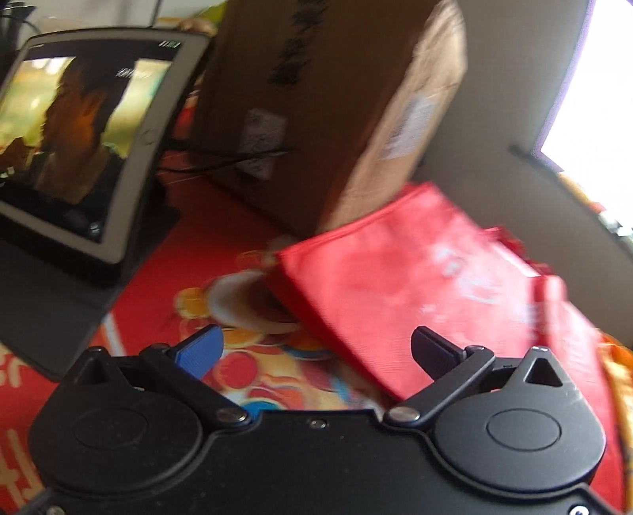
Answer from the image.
Q1. I'd like to know how much farther the spot at pixel (212, 96) is than the spot at pixel (116, 329) from where the camera is. Answer in a sentence.
A1. The spot at pixel (212, 96) is 10.1 cm farther back.

Q2. How far are the spot at pixel (212, 96) and the spot at pixel (416, 88) from each other? Tell me briefly.
A2. 19.4 cm

Q3. Depth of the spot at pixel (169, 110) from the viewer? Tell me briefly.
A3. Close to 15.5 cm.

Q4. How far from the camera would you say the spot at pixel (516, 373) is? Tell me briefly.
A4. 7.0 cm.

Q5. Of the two, the spot at pixel (511, 442) and the spot at pixel (292, 184), which is closest to the camera? Tell me briefly.
A5. the spot at pixel (511, 442)

